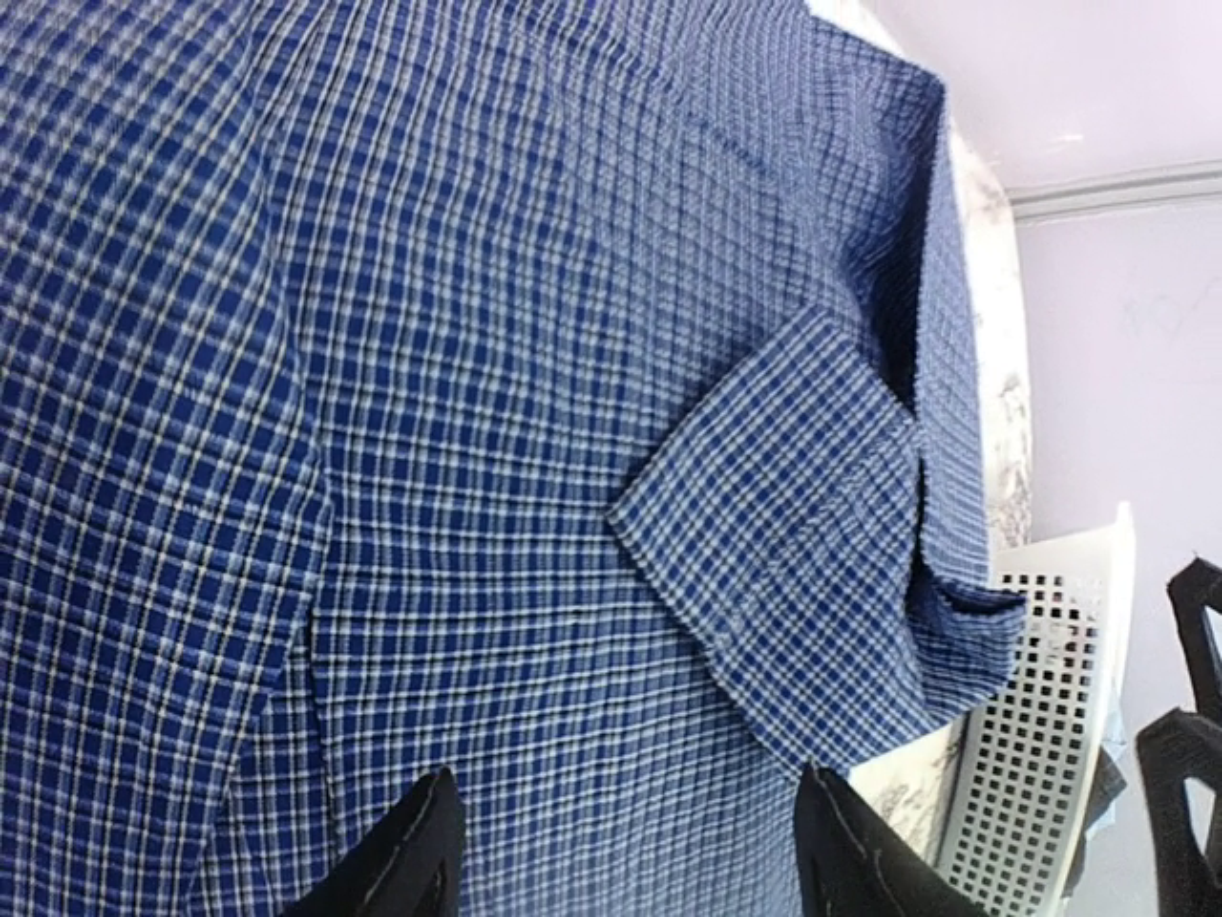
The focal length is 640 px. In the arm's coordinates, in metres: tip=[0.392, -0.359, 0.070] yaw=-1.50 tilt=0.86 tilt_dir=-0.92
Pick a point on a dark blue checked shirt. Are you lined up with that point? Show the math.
Dark blue checked shirt: at (489, 371)
Where the gripper would land, going straight down: (452, 711)
Error right in the picture ≈ 0.012 m
Error up in the picture ≈ 0.075 m
Picture right, in the arm's axes = (cos(yaw), sin(yaw)) = (cos(-1.50), sin(-1.50)) = (0.071, -0.997)
Picture up, in the arm's axes = (-sin(yaw), cos(yaw)) = (0.997, 0.071)
Move = error right · picture right + error up · picture up = 0.012 · (0.071, -0.997) + 0.075 · (0.997, 0.071) = (0.076, -0.007) m
Target = tip + move = (0.392, -0.359) + (0.076, -0.007) = (0.468, -0.366) m
Distance to move = √(0.076² + (-0.007)²) = 0.076 m
Lined up (within 0.02 m)? 0.076 ≥ 0.02, so no
